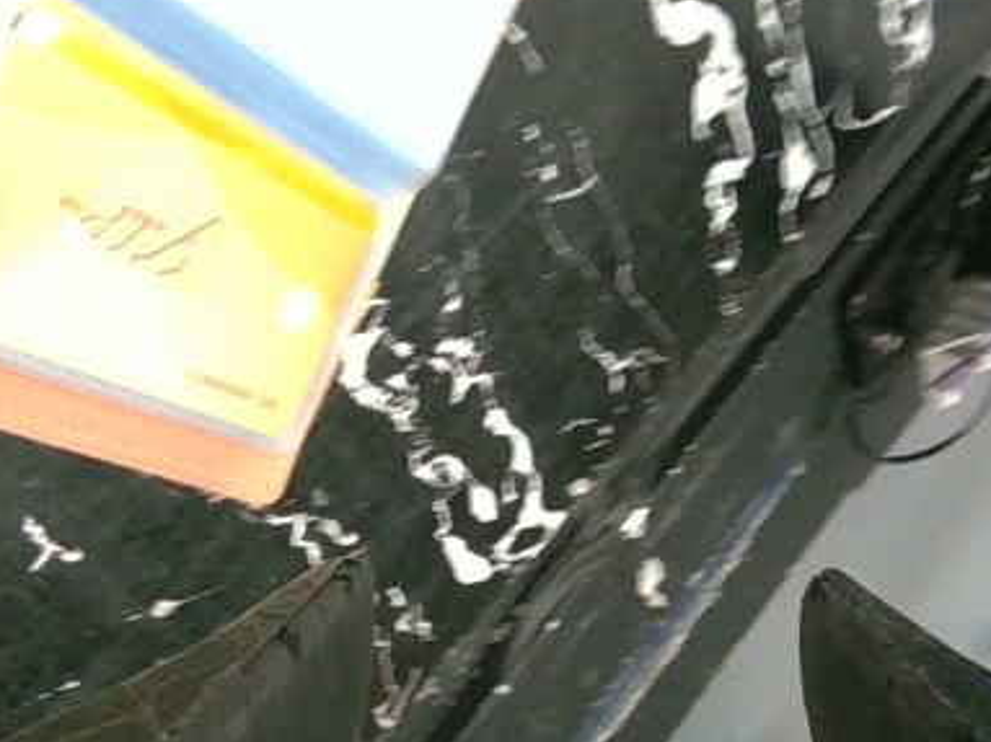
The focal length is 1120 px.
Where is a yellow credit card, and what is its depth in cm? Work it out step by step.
Position in the image: (128, 254)
Edges: (70, 380), (202, 94)
Span in pixels = √((202 - 70)² + (380 - 94)²) = 315 px
Physical span ≈ 5.9 cm
Depth = focal length · physical span / span in pixels = 1120 · 5.9 / 315 = 21.0 cm
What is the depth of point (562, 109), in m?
0.294
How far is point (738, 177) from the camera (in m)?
0.364
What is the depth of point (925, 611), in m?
0.670
